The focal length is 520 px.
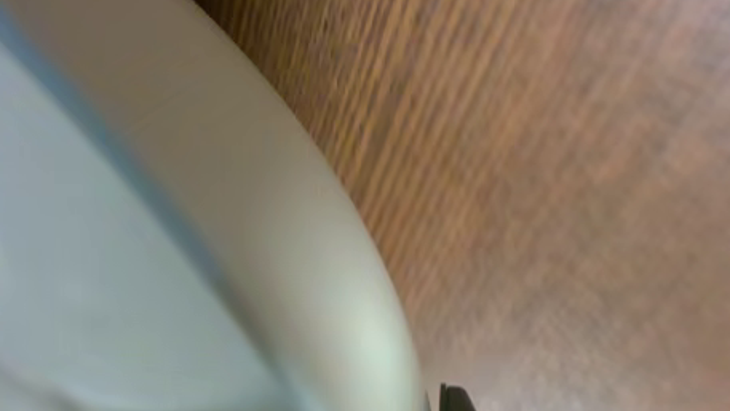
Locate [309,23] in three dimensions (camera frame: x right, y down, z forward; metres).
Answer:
(-0.010, -0.033, 0.096)

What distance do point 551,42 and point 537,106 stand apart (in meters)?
0.011

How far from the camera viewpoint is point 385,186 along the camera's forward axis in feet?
0.349

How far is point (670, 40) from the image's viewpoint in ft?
0.268

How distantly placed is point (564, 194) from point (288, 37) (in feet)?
0.196

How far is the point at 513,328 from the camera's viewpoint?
0.115m

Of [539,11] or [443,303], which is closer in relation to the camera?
[539,11]

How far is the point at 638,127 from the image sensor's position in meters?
0.089

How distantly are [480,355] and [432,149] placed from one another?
0.053 m

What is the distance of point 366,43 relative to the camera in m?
0.095

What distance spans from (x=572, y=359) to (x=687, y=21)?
0.242ft

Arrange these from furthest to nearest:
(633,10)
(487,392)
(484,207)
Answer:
(487,392) → (484,207) → (633,10)

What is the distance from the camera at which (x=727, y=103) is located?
0.274 feet

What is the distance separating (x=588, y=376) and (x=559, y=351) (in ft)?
0.034

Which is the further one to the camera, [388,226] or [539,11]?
[388,226]

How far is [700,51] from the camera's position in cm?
8.1

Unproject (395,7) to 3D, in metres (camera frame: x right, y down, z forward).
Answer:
(0.005, -0.034, 0.090)

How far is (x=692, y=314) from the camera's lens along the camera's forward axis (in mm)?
103

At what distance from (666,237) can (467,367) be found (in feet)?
0.179

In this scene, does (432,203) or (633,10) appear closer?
(633,10)

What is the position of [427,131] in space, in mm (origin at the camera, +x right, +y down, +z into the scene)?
(12, -14, 99)

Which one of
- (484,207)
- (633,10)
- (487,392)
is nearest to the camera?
(633,10)

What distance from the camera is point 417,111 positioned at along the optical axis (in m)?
0.098
